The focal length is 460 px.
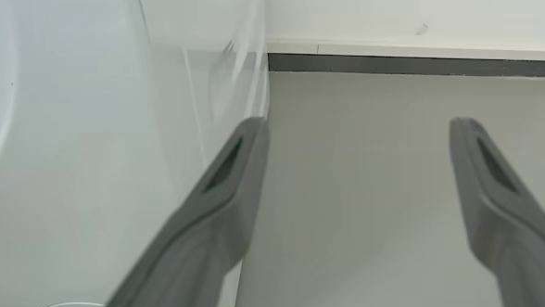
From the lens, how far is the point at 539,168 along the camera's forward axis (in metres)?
0.719

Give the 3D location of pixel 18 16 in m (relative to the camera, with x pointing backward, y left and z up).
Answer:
(-0.257, 0.133, 0.073)

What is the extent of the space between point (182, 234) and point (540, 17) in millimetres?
959

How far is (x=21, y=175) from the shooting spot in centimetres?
34.4

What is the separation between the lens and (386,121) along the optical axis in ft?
2.735

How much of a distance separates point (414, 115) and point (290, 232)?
0.345m

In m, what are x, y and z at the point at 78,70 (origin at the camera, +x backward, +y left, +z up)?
(-0.277, 0.109, 0.048)

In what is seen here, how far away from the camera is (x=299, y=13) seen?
0.879m

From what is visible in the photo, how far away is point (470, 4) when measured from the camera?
2.682 ft

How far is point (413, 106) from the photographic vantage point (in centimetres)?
86.1

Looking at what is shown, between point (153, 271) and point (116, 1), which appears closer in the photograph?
point (153, 271)

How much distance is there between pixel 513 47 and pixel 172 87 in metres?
0.794

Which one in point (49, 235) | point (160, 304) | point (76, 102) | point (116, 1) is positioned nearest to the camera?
point (160, 304)

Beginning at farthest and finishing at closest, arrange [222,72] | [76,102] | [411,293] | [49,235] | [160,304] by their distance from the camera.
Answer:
[411,293] → [222,72] → [49,235] → [76,102] → [160,304]

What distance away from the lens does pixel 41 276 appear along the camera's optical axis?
1.432ft

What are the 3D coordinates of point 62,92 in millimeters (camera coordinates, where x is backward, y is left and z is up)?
(-290, 122, 37)

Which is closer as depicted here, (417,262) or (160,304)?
(160,304)

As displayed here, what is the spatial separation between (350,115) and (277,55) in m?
0.214

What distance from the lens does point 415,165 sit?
749mm

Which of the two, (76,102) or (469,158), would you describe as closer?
(469,158)

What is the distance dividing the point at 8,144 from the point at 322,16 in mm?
666

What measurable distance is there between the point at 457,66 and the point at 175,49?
0.753m

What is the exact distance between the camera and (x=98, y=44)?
0.264 metres
